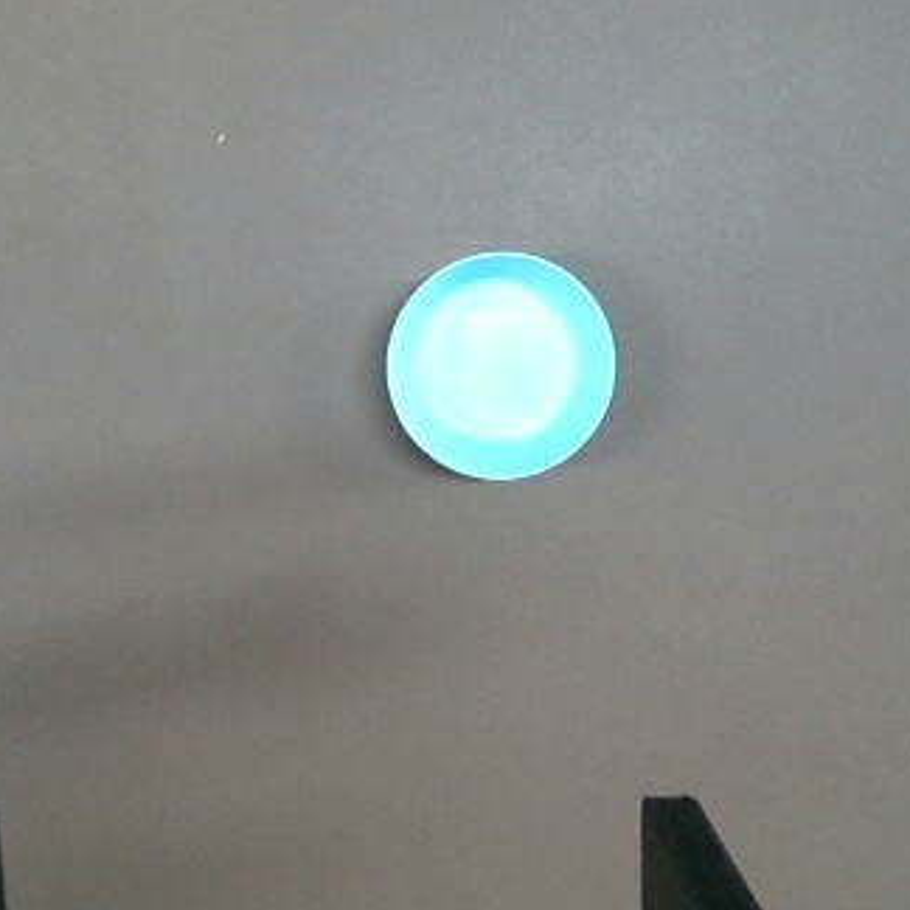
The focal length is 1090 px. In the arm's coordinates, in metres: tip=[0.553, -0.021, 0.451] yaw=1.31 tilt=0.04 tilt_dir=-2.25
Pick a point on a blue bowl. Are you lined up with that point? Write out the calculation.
Blue bowl: at (504, 360)
Where the gripper would land: (401, 449)
Gap right in the image ≈ 0.057 m
Gap up in the image ≈ 0.050 m
Image right, in the arm's axes = (cos(yaw), sin(yaw)) = (cos(1.31), sin(1.31)) = (0.258, 0.966)
Image up, in the arm's axes = (-sin(yaw), cos(yaw)) = (-0.966, 0.258)
Move = gap right × image right + gap up × image up = 0.057 × (0.258, 0.966) + 0.050 × (-0.966, 0.258) = (-0.034, 0.068) m
New position = tip + move = (0.553, -0.021) + (-0.034, 0.068) = (0.519, 0.047) m
Distance to move = √((-0.034)² + 0.068²) = 0.076 m
Lined up (within 0.02 m)? 0.076 ≥ 0.02, so no
